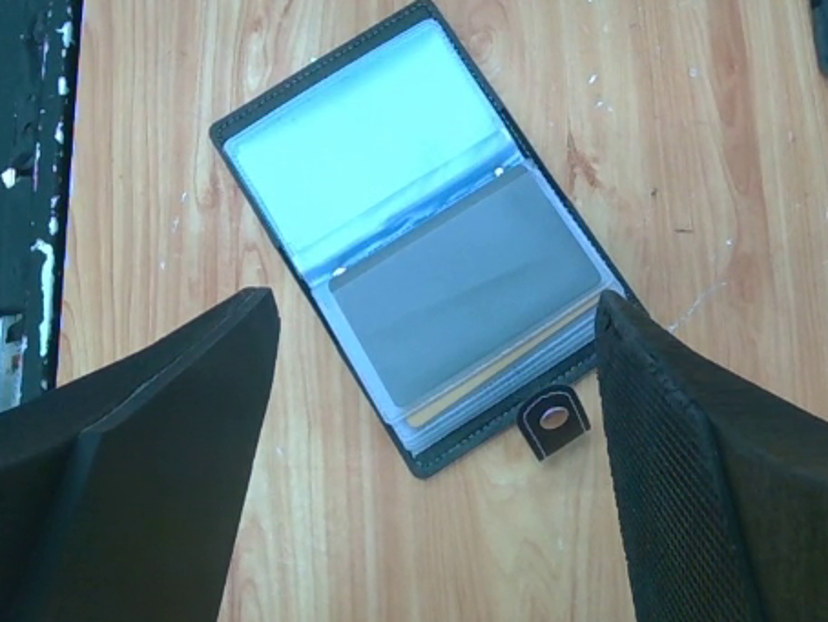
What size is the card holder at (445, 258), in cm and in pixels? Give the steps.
Physical span ≈ 15.4 cm
Opposite edges: (322, 57), (531, 398)
Span in pixels = sqrt((531 - 322)^2 + (398 - 57)^2) = 400 px
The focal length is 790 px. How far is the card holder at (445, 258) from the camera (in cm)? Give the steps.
Distance = focal length * physical span / span in pixels = 790 * 15.4 / 400 = 30.4 cm
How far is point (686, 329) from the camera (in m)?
0.292
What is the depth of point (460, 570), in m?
0.276
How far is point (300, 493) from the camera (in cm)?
28.3
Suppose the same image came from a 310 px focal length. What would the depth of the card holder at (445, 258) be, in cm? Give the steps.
Distance = focal length * physical span / span in pixels = 310 * 15.4 / 400 = 11.9 cm
